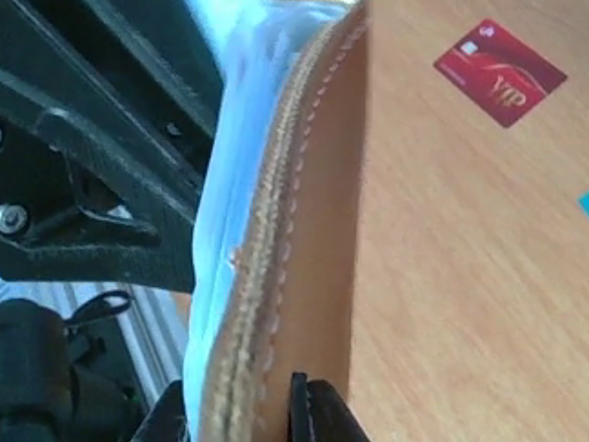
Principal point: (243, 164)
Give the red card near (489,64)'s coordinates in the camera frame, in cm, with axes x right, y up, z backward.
17.5, 7.1, -50.7
